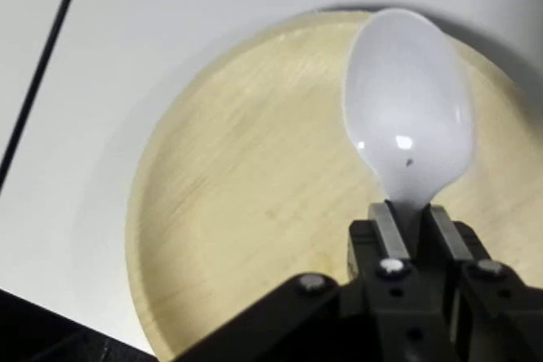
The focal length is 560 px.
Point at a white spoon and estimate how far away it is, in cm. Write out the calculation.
Position in the image: (408, 93)
Opposite edges: (359, 152), (470, 92)
Size in pixels = √((470 - 359)² + (152 - 92)²) = 126 px
Real size ≈ 3.9 cm
Depth = focal length · real size / size in pixels = 560 · 3.9 / 126 = 17.3 cm
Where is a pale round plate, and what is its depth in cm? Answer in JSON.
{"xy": [258, 167], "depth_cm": 34.5}
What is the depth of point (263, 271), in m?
0.34
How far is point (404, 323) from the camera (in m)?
0.10
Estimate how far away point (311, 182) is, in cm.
33.9
